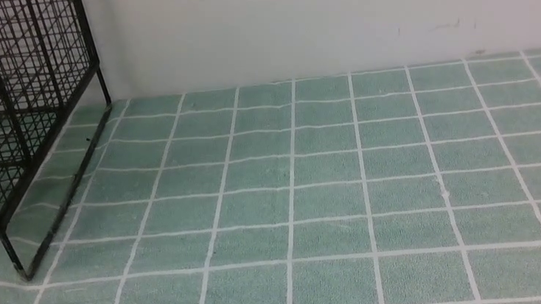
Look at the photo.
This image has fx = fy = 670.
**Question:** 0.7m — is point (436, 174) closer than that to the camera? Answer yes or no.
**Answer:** yes

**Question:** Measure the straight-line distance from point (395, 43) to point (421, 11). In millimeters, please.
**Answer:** 34mm

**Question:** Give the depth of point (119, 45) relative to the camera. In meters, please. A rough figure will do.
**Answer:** 0.59m

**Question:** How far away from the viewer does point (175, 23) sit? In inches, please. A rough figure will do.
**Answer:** 23in

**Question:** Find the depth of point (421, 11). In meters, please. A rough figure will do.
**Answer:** 0.56m

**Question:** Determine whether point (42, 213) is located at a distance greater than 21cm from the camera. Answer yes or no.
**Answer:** yes

